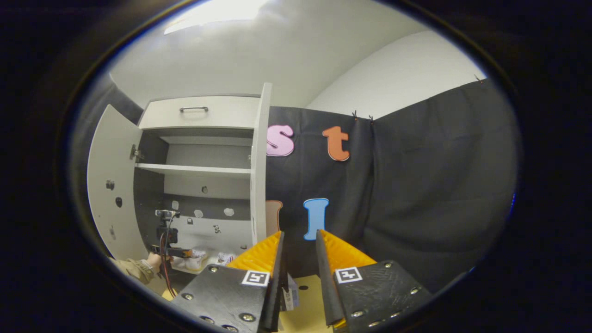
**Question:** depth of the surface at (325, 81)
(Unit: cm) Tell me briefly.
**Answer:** The range from the camera to the surface at (325, 81) is 205.7 cm.

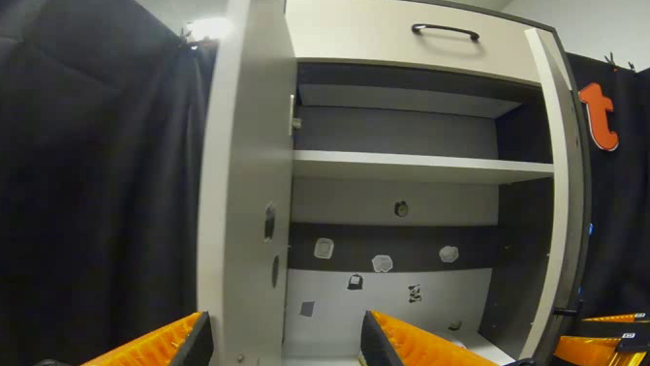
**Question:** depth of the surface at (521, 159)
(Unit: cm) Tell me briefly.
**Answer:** The range from the camera to the surface at (521, 159) is 58.4 cm.

